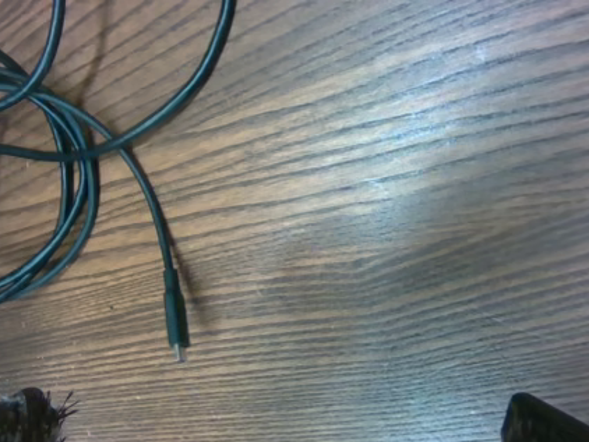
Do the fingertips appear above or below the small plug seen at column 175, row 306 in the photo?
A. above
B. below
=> B. below
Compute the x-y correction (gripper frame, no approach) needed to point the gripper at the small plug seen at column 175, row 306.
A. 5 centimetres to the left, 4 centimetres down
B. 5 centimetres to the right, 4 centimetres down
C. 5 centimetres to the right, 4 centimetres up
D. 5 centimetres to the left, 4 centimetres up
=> A. 5 centimetres to the left, 4 centimetres down
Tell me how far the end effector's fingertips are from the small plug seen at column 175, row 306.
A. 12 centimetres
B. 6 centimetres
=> A. 12 centimetres
